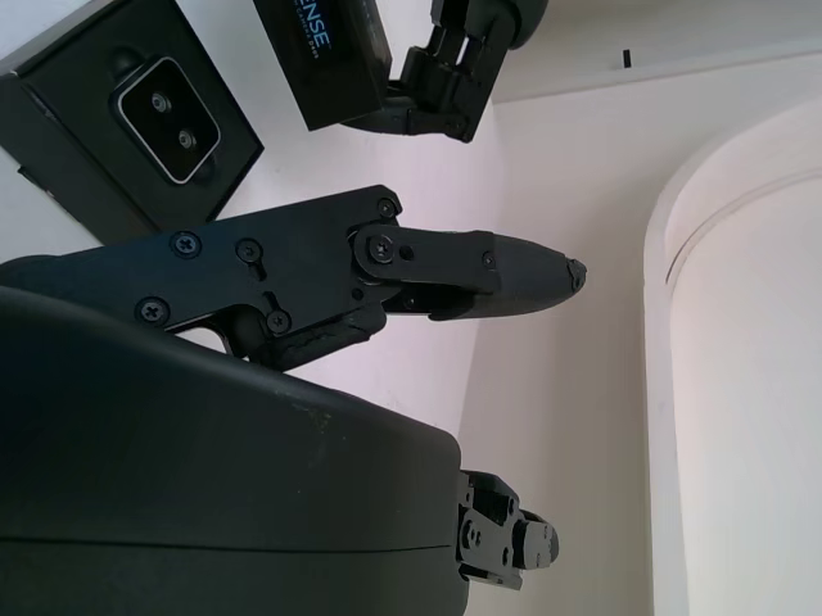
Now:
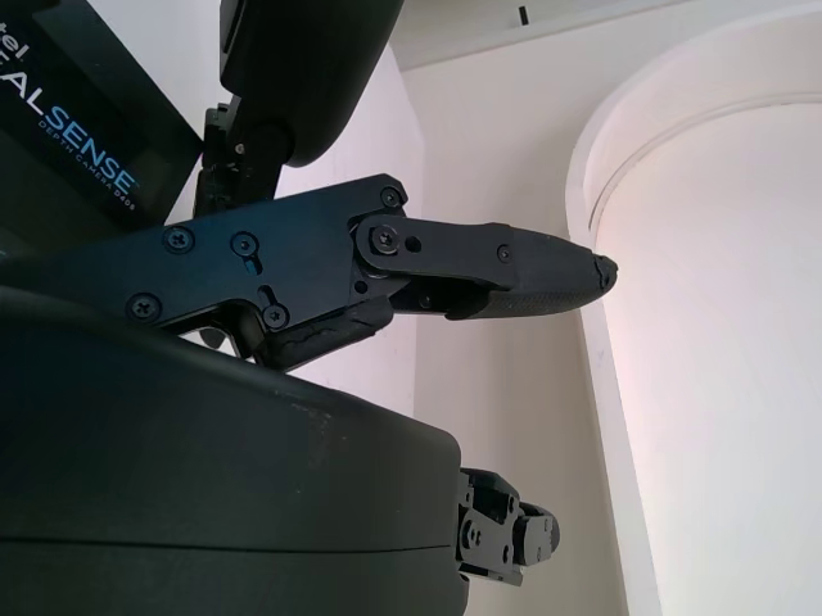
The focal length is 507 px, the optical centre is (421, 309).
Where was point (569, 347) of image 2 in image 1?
[631, 396]
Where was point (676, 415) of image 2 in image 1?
[741, 487]
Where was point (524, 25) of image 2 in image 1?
[626, 67]
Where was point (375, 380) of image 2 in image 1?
[422, 395]
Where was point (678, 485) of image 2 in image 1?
[735, 565]
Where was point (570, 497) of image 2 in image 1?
[612, 554]
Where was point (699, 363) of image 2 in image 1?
[774, 435]
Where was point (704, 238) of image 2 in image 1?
[796, 301]
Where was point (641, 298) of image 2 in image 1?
[716, 356]
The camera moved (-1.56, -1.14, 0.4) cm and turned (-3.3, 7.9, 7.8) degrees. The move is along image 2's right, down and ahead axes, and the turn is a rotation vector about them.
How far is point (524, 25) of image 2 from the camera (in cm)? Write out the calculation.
Match in image 1: (626, 67)
Lens distortion: small
With the camera's turn undone = (626, 67) rotated by (3.3, -7.9, -7.8) degrees = (518, 20)
Parallax in x = 518 - 524 = -6 px, too small to triangulate
Estimated depth ~ 133.6 cm
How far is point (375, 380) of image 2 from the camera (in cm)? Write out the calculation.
Match in image 1: (422, 395)
Lens distortion: small
With the camera's turn undone = (422, 395) rotated by (3.3, -7.9, -7.8) degrees = (362, 370)
Parallax in x = 362 - 375 = -13 px
Pixels from centre = 362 - 421 = -59 px
Depth = (focal length * move right - pixels from centre * move ahead) / parallax = (507 * (-1.56) - (-59) * 0.4) / (-13) = (-790.92 - (-23.6)) / (-13) = -767.32 / (-13) = 59.0 cm
